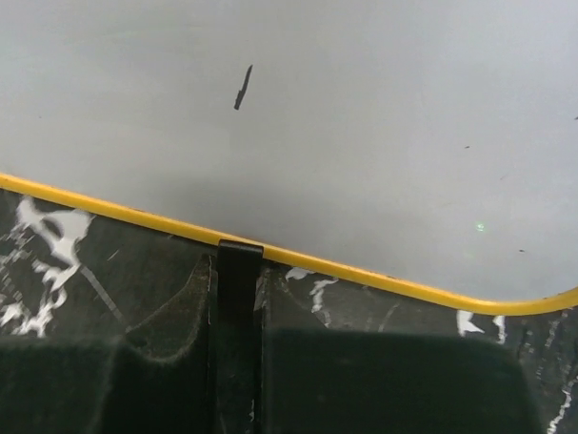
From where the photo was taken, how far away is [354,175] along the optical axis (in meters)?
0.12

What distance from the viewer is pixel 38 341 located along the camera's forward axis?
0.107 feet

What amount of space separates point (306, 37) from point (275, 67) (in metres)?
0.01

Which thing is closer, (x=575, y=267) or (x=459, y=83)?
(x=459, y=83)

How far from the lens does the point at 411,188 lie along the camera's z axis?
127 millimetres

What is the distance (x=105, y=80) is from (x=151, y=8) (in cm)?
2.7

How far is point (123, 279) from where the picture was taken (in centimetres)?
15.0

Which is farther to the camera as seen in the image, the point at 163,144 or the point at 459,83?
the point at 163,144

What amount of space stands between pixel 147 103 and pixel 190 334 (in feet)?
0.23

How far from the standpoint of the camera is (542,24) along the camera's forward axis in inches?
3.61

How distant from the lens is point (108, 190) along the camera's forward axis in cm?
14.0

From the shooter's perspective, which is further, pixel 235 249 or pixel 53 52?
pixel 235 249

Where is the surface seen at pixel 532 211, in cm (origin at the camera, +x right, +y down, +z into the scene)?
(7.4, -0.2, 12.9)

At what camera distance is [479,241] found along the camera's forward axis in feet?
0.46

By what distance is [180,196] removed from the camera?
138 millimetres

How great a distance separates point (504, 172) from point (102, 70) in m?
0.12

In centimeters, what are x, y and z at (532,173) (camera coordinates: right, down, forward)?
(6.8, -1.2, 12.0)

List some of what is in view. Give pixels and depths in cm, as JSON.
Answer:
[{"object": "short dark stroke", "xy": [243, 91], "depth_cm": 11.0}]
